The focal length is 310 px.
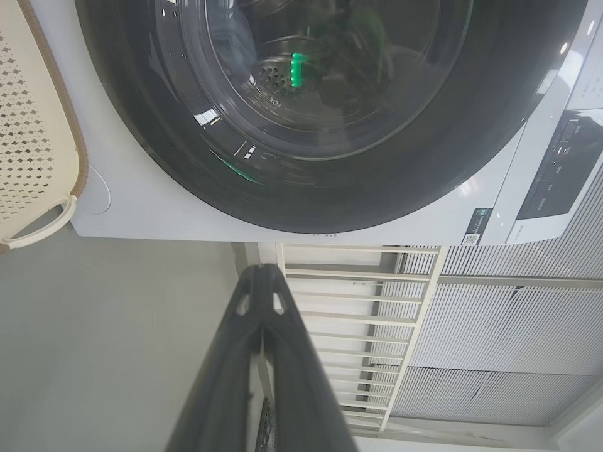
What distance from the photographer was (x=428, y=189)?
363 millimetres

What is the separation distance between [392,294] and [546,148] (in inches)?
61.57

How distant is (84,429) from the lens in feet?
1.765

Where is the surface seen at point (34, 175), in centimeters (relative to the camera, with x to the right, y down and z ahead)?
(-35.8, -6.8, 36.9)

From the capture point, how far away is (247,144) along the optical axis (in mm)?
379

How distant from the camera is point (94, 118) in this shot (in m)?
0.364

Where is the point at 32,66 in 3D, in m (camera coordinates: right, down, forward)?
(-0.315, -0.189, 0.314)

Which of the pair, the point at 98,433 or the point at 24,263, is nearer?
the point at 24,263

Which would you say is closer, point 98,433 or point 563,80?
point 563,80

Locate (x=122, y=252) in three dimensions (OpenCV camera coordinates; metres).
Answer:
(-0.408, 0.061, 0.663)

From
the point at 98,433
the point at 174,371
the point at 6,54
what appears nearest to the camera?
the point at 6,54

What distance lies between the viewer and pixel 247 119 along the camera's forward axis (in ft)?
1.255

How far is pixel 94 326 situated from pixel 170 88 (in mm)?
507

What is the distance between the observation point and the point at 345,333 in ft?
6.585

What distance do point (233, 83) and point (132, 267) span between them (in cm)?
53.7

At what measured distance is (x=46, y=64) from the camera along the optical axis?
31.7cm

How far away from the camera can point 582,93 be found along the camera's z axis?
33.8 cm

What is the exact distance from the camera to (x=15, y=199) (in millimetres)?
352

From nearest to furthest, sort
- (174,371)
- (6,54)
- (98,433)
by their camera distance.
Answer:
(6,54) < (98,433) < (174,371)

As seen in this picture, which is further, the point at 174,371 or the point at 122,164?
the point at 174,371

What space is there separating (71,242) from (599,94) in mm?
773

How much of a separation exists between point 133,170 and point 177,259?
580 millimetres

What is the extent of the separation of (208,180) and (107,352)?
19.66 inches
